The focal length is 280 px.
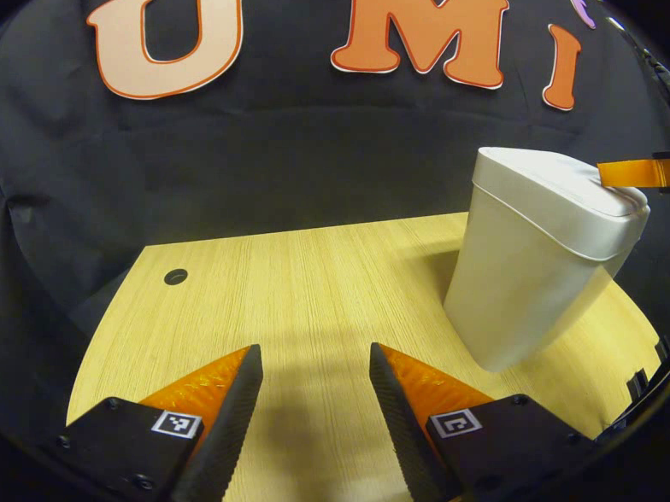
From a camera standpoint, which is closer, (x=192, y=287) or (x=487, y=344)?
(x=487, y=344)

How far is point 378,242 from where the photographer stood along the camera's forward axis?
58.7 cm

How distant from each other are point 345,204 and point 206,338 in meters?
0.406

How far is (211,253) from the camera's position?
55.2cm

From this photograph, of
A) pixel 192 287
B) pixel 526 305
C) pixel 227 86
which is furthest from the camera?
pixel 192 287

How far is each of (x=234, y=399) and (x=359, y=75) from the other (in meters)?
0.495

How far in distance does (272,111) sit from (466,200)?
1.681 ft

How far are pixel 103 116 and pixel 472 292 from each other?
27.45 inches

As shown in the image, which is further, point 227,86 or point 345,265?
point 345,265

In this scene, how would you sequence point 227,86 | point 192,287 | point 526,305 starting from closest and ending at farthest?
point 526,305, point 227,86, point 192,287

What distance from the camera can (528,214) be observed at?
22.2 centimetres

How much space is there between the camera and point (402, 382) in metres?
0.109

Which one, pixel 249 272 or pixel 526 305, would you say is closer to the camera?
pixel 526 305

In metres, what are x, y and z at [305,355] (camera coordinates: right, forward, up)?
(-0.040, 0.377, -0.177)

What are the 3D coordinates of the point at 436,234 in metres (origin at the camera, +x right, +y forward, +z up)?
(0.236, 0.604, 0.041)

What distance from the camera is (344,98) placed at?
0.399m

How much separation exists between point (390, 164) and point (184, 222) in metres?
0.455

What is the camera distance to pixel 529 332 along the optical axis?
0.833 feet

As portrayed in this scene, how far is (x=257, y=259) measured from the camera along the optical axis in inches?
21.40

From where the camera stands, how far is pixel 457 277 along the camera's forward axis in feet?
1.292

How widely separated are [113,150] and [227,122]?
0.239 meters

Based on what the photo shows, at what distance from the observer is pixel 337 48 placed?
1.054 feet

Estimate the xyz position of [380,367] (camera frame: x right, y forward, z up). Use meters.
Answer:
(0.025, 0.129, -0.069)
